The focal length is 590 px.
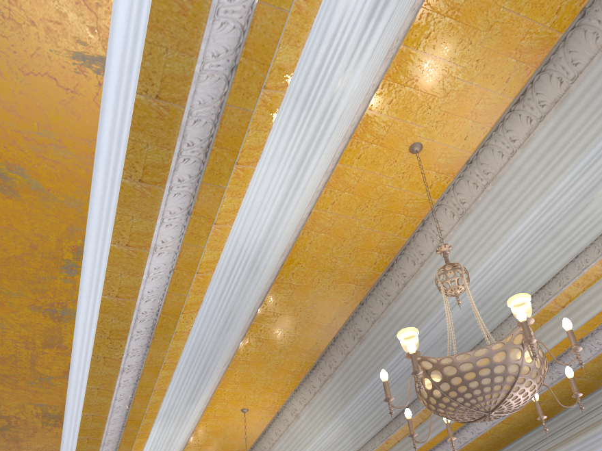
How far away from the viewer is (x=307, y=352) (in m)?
6.07

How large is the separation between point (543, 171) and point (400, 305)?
1668mm

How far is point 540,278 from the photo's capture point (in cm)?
448

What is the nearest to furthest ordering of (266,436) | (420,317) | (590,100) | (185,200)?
(185,200), (590,100), (420,317), (266,436)

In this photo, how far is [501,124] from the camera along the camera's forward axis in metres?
4.23

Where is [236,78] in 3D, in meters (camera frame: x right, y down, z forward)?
(-0.27, -0.58, 2.65)

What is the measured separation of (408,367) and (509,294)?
51.6 inches

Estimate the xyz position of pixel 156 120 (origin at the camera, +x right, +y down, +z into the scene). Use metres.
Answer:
(-0.60, -0.42, 2.63)

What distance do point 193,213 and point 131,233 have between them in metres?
0.33

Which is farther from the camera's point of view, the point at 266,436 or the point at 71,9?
the point at 266,436

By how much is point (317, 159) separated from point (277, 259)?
1132mm

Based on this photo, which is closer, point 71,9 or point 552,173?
point 71,9

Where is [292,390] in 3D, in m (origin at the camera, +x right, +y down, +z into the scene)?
(-0.09, 1.88, 6.63)

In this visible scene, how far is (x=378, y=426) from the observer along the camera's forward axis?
20.0ft

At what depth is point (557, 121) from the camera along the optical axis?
3960 mm

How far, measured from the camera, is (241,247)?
4.13 metres

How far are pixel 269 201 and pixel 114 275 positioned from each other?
1108 mm

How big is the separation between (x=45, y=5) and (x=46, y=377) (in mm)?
1920

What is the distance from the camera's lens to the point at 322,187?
14.7 ft

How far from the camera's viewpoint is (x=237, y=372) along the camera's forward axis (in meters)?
6.24

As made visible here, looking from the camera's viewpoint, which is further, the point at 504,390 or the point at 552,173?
the point at 552,173

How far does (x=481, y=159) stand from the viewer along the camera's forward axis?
4380 mm

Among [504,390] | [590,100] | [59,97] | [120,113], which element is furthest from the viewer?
[590,100]
